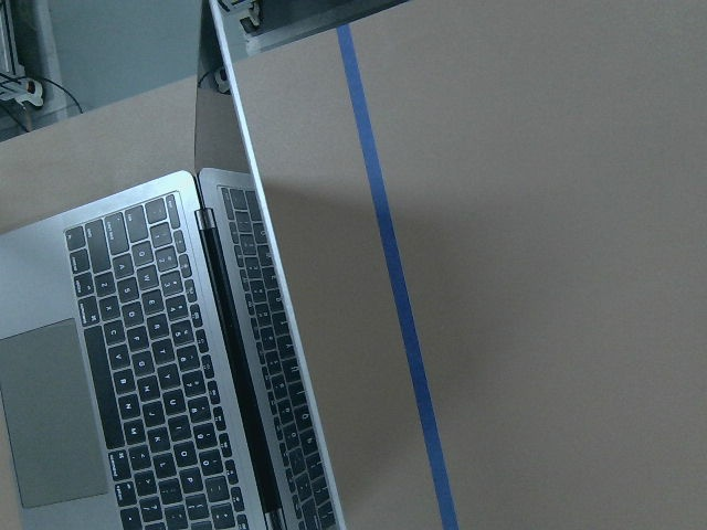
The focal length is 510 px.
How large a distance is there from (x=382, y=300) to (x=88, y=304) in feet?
0.749

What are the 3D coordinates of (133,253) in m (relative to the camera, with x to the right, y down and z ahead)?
(-0.166, -0.010, 0.387)

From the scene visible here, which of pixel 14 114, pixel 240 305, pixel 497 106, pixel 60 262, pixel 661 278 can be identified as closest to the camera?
pixel 661 278

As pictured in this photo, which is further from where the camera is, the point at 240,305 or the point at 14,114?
the point at 14,114

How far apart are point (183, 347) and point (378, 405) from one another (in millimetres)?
146

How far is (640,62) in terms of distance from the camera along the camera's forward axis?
0.322 meters

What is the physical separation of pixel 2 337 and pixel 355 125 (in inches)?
13.27

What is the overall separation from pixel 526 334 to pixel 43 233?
377mm

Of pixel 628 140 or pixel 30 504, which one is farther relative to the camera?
pixel 30 504

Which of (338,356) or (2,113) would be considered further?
(2,113)

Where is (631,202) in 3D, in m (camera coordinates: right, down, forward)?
(0.173, -0.040, 0.320)

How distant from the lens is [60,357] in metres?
0.403

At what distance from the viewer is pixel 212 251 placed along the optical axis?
0.371 meters

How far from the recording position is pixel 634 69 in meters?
0.323

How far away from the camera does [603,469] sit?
1.039 feet

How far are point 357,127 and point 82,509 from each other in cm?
36.1

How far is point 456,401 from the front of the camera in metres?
0.341

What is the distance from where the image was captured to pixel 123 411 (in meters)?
0.385

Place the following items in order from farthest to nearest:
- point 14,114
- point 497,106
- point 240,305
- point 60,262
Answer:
point 14,114, point 60,262, point 240,305, point 497,106

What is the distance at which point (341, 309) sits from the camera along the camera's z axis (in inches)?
14.31

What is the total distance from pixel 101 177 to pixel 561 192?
0.349 m

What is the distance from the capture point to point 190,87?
0.398 metres

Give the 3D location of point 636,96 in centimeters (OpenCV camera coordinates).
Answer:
(17.8, -10.7, 32.2)
